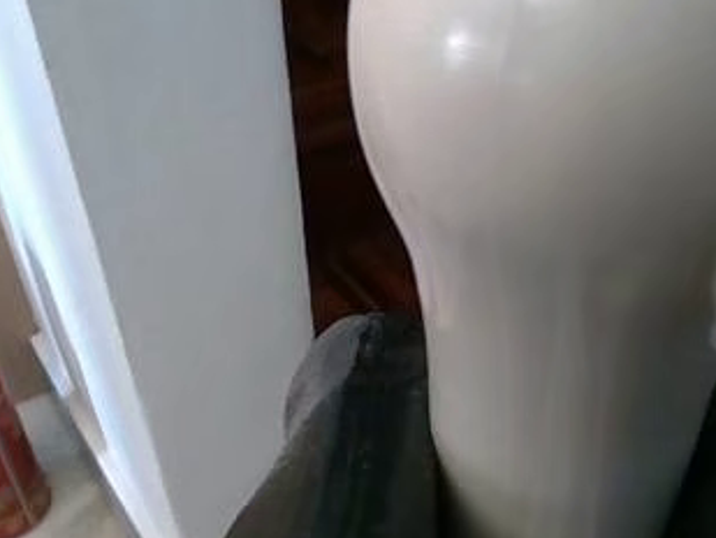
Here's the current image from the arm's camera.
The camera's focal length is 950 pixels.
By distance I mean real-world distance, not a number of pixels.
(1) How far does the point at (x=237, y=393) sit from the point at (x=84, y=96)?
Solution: I get 27.7cm.
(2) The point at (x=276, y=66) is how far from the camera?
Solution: 63.3cm or so.
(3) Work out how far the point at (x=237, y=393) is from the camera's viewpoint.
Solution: Its depth is about 76.2cm.
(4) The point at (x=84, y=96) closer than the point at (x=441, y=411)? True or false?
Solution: False
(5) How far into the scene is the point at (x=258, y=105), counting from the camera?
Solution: Depth: 64.1cm.
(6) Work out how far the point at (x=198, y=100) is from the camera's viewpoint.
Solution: It's about 61.8cm away.
